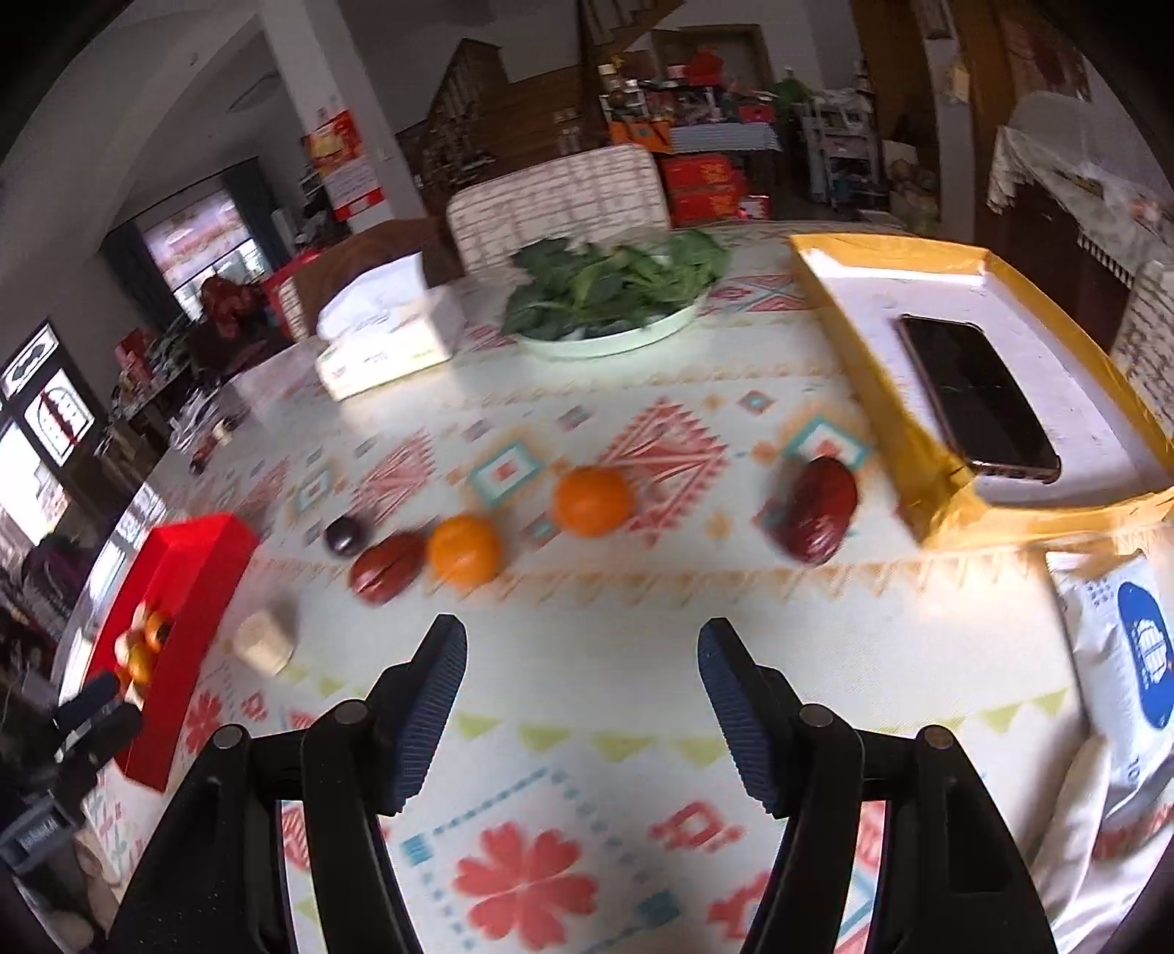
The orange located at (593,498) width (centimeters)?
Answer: 3.6 centimetres
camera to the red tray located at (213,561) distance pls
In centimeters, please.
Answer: 26.0 centimetres
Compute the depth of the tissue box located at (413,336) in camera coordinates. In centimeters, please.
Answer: 36.9 centimetres
